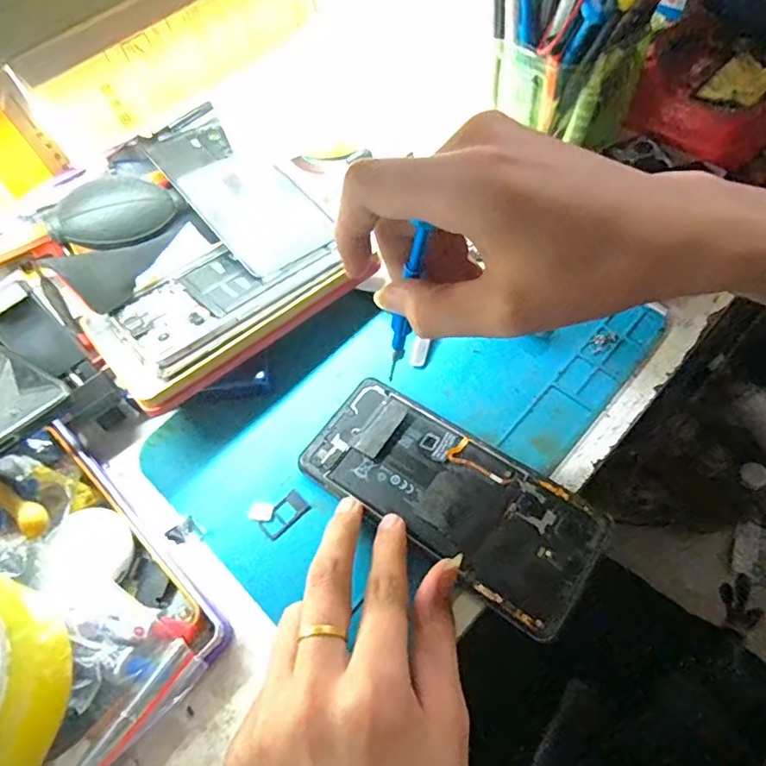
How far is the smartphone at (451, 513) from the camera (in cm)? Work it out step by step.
Edges: (338, 410), (584, 588)
Physical size parallel to the image plane ≈ 16.5 cm
Apparent size = √((584 − 338)² + (588 − 410)²) = 304 px
Focal length ≈ 530 px
Depth = focal length × physical size / apparent size = 530 × 16.5 / 304 = 28.8 cm
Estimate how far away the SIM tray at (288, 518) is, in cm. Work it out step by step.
Edges: (264, 533), (303, 498)
Physical size parallel to the image plane ≈ 2.9 cm
Apparent size = √((303 − 264)² + (533 − 498)²) = 52 px
Depth = focal length × physical size / apparent size = 530 × 2.9 / 52 = 29.6 cm
